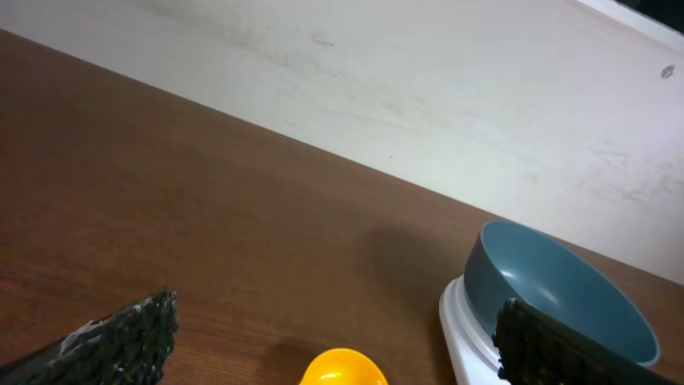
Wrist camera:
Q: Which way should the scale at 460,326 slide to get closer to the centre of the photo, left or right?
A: Left.
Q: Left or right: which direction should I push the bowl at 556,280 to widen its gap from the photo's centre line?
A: Right.
